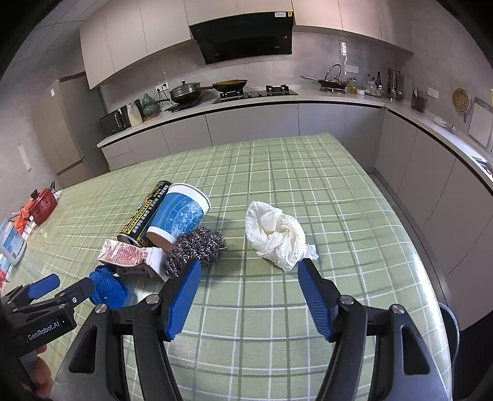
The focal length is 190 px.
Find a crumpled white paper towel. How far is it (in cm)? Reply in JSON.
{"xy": [277, 236], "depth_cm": 21.0}
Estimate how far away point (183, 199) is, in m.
0.246
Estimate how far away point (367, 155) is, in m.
1.561
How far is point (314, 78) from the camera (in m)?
1.463
